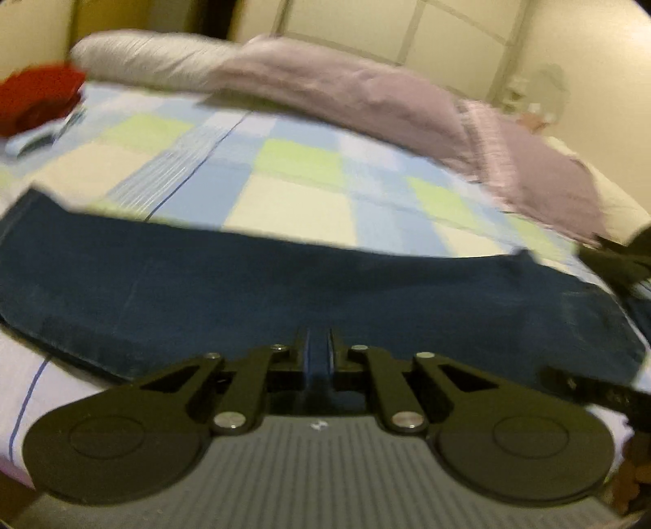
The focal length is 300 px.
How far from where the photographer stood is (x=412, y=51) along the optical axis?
5.801ft

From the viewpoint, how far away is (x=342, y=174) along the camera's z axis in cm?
52.4

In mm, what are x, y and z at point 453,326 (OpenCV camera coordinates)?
(118, 56, 251)

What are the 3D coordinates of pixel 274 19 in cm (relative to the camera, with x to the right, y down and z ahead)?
(-32.9, -169.5, 159.7)

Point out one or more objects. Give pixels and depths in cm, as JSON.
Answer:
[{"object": "dark blue jeans", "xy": [285, 285], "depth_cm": 25.0}, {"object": "lilac duvet", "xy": [366, 94], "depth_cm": 68.4}, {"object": "bed", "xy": [285, 191], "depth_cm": 41.9}]

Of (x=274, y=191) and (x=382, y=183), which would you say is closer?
(x=274, y=191)

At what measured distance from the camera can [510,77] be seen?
1.76 metres

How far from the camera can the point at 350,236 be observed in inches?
14.81

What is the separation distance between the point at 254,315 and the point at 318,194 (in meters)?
0.26

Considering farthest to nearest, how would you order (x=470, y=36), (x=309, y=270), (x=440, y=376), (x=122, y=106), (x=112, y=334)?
1. (x=470, y=36)
2. (x=122, y=106)
3. (x=309, y=270)
4. (x=112, y=334)
5. (x=440, y=376)

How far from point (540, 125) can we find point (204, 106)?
2029 millimetres

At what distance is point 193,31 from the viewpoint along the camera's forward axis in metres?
2.31

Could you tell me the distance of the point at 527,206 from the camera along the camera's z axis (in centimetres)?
71.6

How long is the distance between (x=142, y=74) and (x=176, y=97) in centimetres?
13.3

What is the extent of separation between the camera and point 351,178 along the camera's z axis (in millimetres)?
522

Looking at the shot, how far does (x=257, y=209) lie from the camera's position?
0.36 m

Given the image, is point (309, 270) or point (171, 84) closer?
point (309, 270)

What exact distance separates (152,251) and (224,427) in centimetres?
22.2
